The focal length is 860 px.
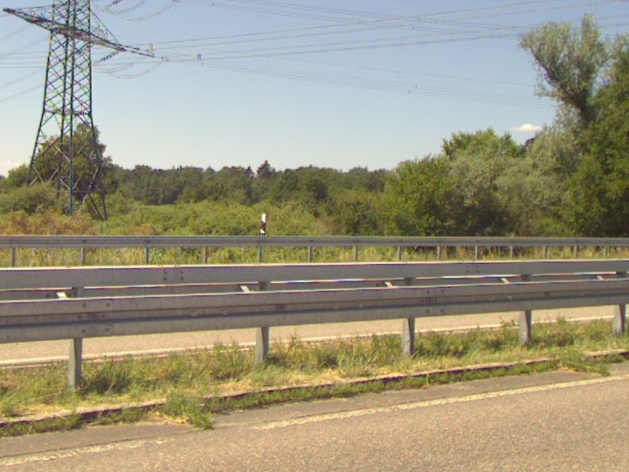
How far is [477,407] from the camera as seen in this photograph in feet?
23.6

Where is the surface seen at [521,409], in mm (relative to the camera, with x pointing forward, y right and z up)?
(7231, 1561, -1290)

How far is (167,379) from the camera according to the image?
7.15 metres

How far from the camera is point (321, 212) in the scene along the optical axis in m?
53.7

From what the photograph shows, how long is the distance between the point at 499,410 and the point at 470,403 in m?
0.23

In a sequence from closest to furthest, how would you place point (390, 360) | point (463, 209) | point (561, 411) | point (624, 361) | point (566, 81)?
point (561, 411) → point (390, 360) → point (624, 361) → point (463, 209) → point (566, 81)

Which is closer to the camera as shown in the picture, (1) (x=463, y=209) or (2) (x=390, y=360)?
(2) (x=390, y=360)

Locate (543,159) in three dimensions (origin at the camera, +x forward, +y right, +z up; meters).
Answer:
(63.55, 15.23, 5.08)

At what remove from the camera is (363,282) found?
28.9 ft

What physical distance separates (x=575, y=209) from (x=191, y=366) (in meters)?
52.9

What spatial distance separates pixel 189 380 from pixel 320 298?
1.92m

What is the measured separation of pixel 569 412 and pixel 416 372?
144 centimetres

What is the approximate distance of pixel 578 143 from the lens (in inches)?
2767

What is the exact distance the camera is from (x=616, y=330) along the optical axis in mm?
11454

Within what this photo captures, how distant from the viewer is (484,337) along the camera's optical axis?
1032 centimetres

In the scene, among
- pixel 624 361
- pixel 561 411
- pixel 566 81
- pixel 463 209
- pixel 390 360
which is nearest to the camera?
pixel 561 411

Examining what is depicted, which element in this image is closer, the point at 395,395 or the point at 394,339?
the point at 395,395

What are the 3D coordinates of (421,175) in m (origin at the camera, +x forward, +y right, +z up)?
(59.48, 6.83, 3.85)

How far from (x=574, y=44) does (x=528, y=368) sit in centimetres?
5729

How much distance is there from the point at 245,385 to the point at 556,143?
5741 cm

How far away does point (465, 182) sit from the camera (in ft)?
190

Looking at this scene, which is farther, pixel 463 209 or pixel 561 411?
pixel 463 209

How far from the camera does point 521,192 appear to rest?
57470 millimetres
